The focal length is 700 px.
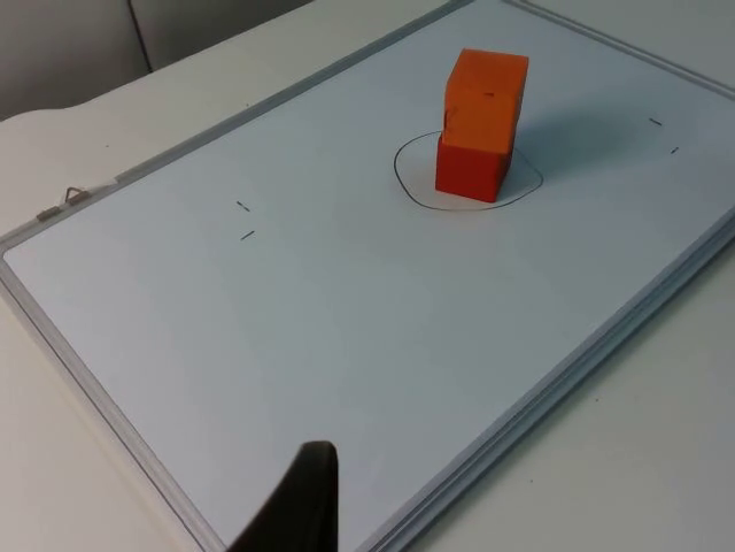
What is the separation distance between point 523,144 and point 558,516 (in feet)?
1.09

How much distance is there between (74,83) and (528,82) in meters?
0.48

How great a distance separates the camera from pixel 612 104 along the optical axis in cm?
64.4

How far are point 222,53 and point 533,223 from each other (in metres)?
0.40

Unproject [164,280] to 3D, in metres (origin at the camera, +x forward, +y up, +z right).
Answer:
(0.531, 0.007, -0.155)

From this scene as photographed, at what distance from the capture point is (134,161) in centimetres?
63.8

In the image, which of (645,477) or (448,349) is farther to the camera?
(448,349)

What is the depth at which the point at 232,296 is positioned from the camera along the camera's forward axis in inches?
20.35

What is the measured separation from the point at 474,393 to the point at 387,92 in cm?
34.2

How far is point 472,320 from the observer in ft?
1.61

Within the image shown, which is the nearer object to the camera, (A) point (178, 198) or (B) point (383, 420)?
(B) point (383, 420)

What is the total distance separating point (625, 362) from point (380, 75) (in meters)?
0.38

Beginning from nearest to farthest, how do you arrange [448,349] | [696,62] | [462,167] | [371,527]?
[371,527] → [448,349] → [462,167] → [696,62]

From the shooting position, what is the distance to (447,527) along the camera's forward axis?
1.314ft

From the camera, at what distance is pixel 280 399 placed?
457mm

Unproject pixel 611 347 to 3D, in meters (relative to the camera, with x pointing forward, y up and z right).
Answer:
(0.473, -0.039, 0.160)

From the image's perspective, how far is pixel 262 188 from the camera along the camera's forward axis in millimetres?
594

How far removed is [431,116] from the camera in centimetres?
64.6

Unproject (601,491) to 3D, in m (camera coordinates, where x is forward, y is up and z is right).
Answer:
(0.410, -0.117, 0.133)

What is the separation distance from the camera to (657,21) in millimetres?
744

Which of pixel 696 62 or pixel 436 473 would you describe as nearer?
pixel 436 473

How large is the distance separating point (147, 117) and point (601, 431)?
0.50 metres

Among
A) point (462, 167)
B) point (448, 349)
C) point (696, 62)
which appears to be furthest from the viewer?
point (696, 62)
